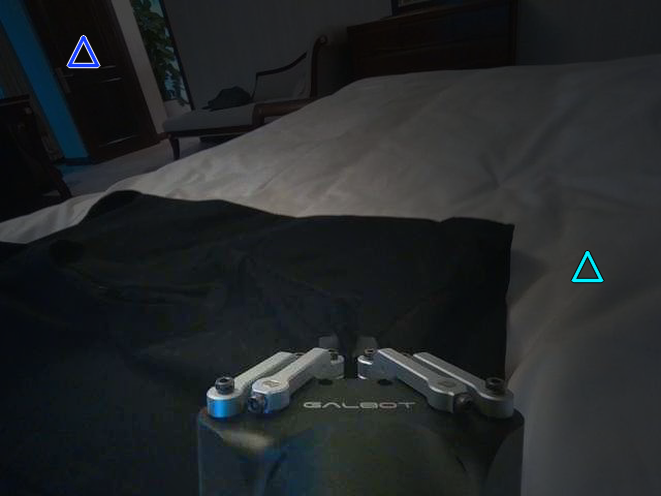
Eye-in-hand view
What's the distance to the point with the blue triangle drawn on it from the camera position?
13.6 feet
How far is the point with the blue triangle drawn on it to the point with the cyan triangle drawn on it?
16.9 feet
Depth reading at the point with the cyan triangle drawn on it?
1.0 feet
